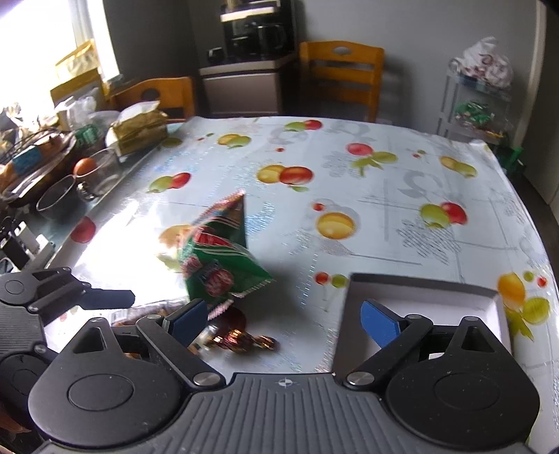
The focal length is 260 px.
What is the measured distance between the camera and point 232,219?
287mm

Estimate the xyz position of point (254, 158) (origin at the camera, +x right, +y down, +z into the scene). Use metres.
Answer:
(-0.061, -0.163, 0.505)

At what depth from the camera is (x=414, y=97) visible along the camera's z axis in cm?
114.8

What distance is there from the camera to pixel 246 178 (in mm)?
461

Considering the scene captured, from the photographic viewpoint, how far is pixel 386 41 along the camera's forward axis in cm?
97.3

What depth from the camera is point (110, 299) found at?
184 mm

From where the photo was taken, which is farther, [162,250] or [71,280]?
[162,250]

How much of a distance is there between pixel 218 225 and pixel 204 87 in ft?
3.827

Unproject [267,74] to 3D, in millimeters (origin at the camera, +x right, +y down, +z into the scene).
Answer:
(-81, -741, 1001)

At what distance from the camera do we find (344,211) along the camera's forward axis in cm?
38.5

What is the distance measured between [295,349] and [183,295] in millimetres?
156

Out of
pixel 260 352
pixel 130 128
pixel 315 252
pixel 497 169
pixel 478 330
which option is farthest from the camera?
pixel 130 128

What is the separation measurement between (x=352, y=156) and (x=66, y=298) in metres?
0.501

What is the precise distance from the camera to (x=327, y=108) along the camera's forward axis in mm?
1271

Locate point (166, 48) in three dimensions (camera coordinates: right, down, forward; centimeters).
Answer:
(-65.2, -105.5, 103.8)

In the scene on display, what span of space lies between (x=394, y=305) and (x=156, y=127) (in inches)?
26.67

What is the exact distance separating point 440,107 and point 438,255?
1.282m

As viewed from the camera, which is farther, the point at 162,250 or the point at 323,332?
the point at 162,250

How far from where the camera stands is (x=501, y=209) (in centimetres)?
34.9

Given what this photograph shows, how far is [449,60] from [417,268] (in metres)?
1.330

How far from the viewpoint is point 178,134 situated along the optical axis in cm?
62.0

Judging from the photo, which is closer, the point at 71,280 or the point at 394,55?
the point at 71,280

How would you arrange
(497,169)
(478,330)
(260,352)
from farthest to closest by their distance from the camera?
(497,169)
(260,352)
(478,330)
